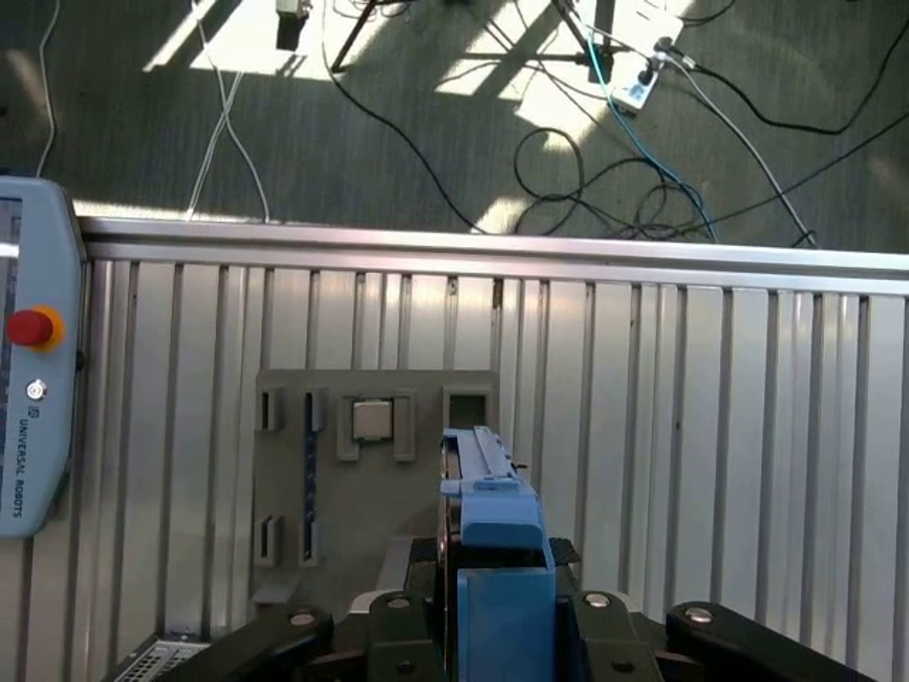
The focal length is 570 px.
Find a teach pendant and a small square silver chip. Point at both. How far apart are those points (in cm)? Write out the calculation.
Teach pendant: at (37, 371), depth ≈ 45.5 cm
Small square silver chip: at (372, 418), depth ≈ 47.0 cm
Difference across the image ≈ 27.5 cm
Depth difference = 47.0 - 45.5 = 1.5 cm
Straight-line distance = √(difference across the image² + depth difference²) = √(27.5² + 1.5²) = 27.5 cm
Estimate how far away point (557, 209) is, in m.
1.34
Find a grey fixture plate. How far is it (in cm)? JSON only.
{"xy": [372, 469], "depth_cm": 47.7}
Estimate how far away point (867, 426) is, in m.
0.49
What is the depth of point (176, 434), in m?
0.49
